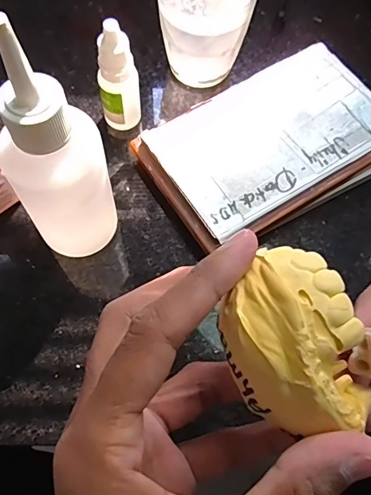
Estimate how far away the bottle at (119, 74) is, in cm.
27.4
